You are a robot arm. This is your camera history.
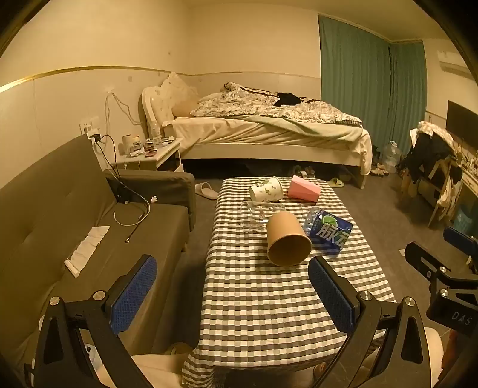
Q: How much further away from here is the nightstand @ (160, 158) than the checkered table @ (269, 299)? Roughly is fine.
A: 80 cm
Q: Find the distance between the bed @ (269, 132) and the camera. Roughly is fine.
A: 142 cm
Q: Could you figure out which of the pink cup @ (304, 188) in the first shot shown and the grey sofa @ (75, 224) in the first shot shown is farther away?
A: the grey sofa
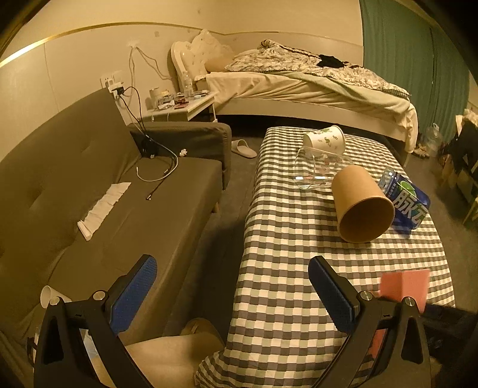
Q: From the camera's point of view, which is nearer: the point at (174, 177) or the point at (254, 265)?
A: the point at (254, 265)
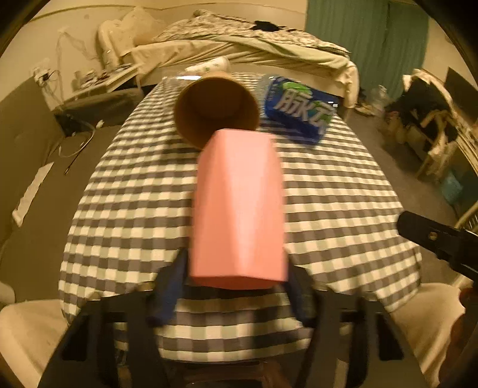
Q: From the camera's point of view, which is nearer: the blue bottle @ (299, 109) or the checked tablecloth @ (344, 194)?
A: the checked tablecloth
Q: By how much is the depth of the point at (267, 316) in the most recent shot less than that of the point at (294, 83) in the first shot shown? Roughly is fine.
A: 222 cm
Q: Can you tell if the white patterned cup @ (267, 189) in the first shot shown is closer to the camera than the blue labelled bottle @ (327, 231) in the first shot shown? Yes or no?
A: no
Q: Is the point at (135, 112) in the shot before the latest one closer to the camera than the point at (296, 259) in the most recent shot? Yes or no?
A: no
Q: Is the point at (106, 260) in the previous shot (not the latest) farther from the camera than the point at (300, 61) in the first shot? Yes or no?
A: no
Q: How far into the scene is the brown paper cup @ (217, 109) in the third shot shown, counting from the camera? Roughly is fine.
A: 21 cm
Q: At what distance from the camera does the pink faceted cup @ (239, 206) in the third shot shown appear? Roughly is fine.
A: 9 cm
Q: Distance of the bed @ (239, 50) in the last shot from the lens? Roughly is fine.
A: 98 cm
